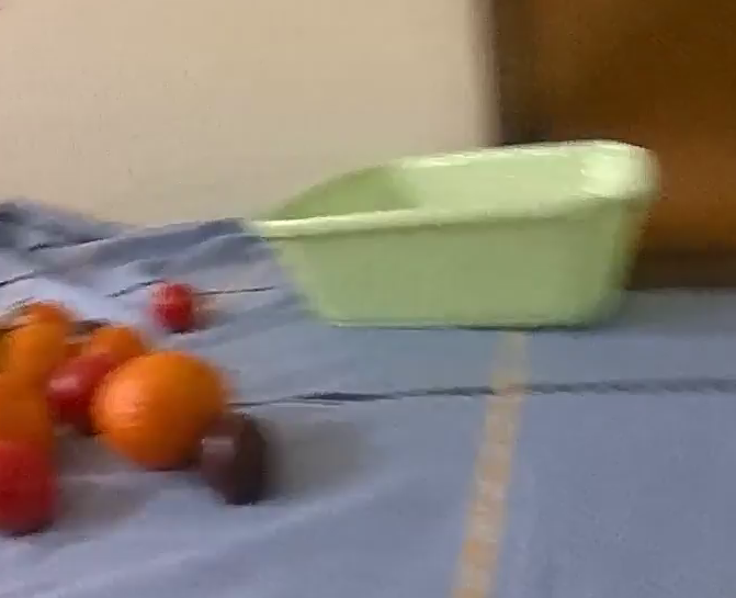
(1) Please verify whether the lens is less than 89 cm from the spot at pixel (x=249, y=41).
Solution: Yep.
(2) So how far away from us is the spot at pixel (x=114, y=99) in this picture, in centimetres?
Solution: Roughly 55.7 cm from the viewpoint.
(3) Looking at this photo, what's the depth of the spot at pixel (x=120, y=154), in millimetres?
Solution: 572 mm.
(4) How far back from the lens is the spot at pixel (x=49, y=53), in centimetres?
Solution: Looks like 54.7 cm.
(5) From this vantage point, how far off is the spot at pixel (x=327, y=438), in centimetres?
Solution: I'd say 24.6 cm.
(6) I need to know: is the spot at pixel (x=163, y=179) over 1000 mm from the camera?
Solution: Nope.
